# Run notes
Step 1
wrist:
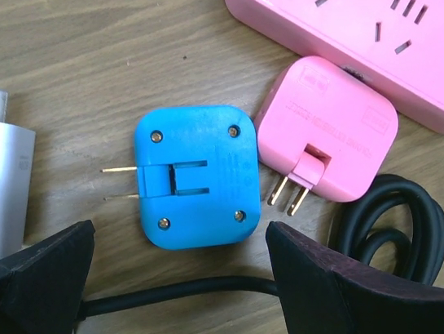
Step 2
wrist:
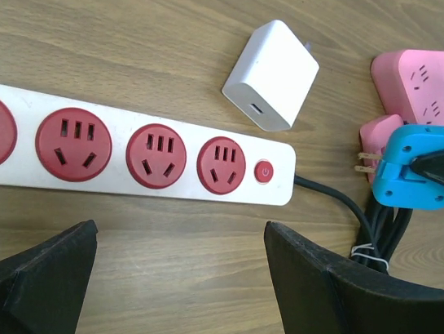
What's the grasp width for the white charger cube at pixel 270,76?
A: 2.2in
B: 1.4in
A
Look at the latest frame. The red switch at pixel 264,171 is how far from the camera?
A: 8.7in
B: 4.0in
A
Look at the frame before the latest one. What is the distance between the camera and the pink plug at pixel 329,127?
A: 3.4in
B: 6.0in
B
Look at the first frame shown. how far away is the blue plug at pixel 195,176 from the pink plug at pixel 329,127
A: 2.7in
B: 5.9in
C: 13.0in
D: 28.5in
A
